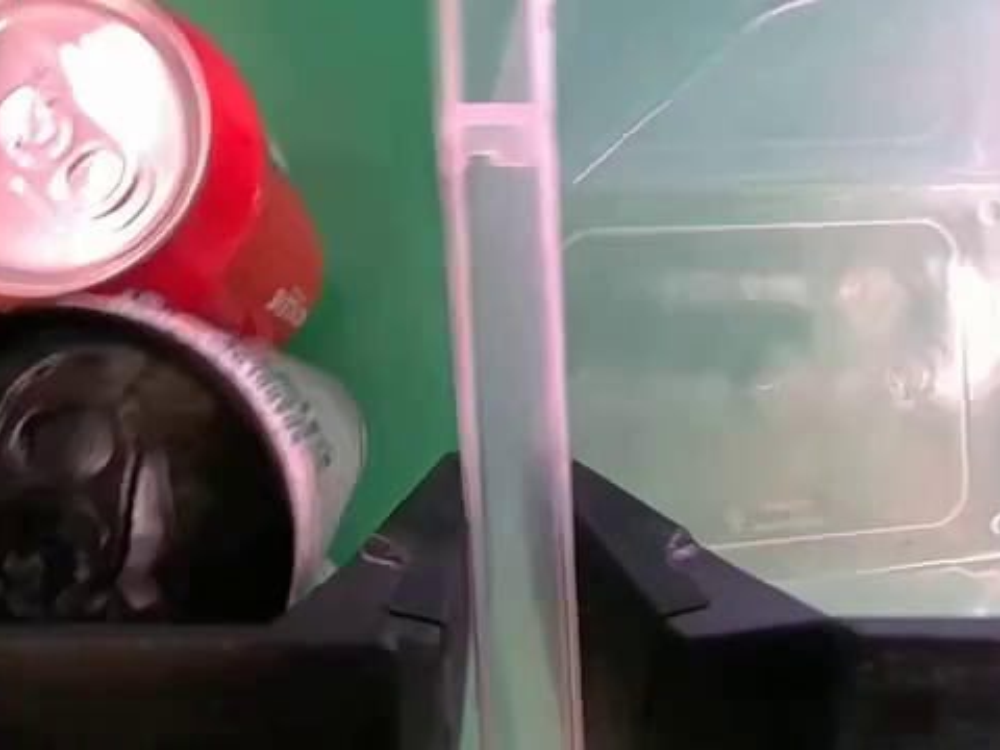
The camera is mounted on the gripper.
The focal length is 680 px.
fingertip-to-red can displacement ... 7.4 cm left, then 4.8 cm up, then 2.0 cm forward
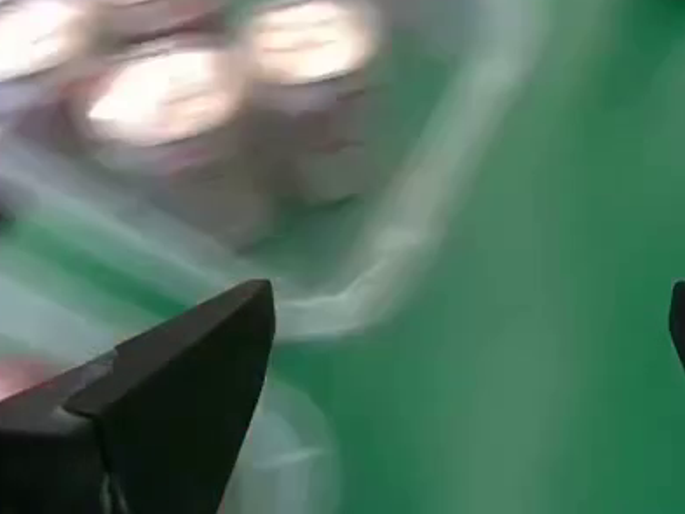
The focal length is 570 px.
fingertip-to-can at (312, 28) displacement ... 5.8 cm left, then 4.5 cm up, then 15.2 cm forward
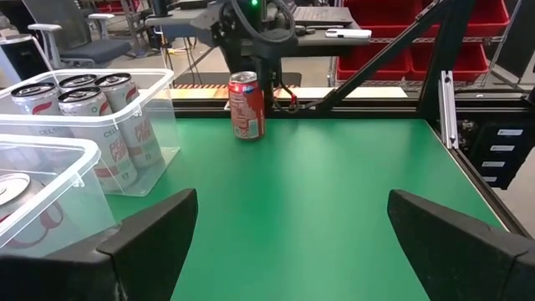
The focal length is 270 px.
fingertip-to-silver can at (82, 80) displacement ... 30.1 cm left, then 1.9 cm up, then 33.1 cm forward
